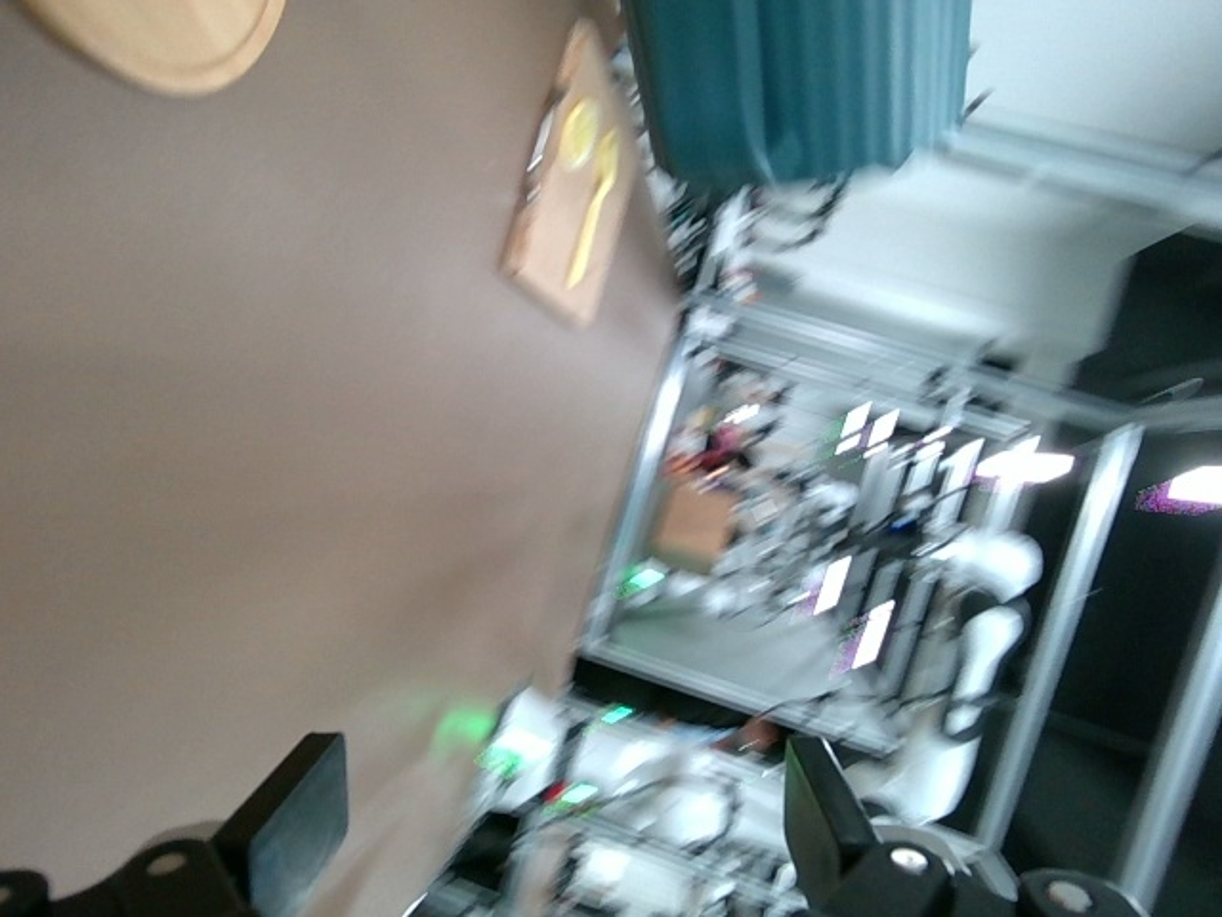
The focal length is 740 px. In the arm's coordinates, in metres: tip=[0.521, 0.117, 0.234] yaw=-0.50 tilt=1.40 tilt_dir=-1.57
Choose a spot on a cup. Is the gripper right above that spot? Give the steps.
Cup: at (800, 86)
Spot straight below the gripper: left of the picture
Offset right in the picture ≈ 0.144 m
Offset up in the picture ≈ 0.060 m
Picture right, in the arm's axes = (cos(yaw), sin(yaw)) = (cos(-0.50), sin(-0.50)) = (0.878, -0.479)
Picture up, in the arm's axes = (-sin(yaw), cos(yaw)) = (0.479, 0.878)
Move = offset right × picture right + offset up × picture up = 0.144 × (0.878, -0.479) + 0.060 × (0.479, 0.878) = (0.155, -0.016) m
Target = tip + move = (0.521, 0.117) + (0.155, -0.016) = (0.676, 0.101) m
Distance to move = √(0.155² + (-0.016)²) = 0.156 m
Lined up (within 0.02 m)? 0.156 ≥ 0.02, so no
